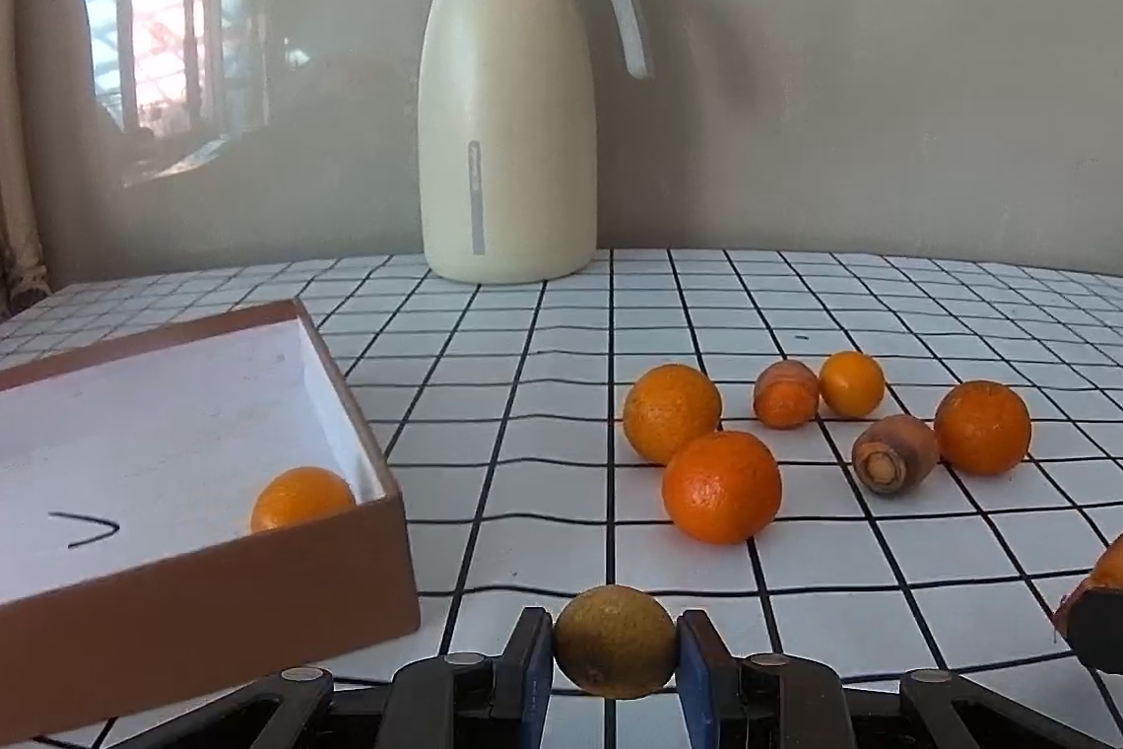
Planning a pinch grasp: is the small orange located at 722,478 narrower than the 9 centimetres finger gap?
Yes
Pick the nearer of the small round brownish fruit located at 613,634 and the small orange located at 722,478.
The small round brownish fruit
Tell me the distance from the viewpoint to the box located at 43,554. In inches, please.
8.8 inches
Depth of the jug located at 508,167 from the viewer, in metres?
0.476 metres
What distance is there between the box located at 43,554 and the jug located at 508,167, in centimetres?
37.7 centimetres
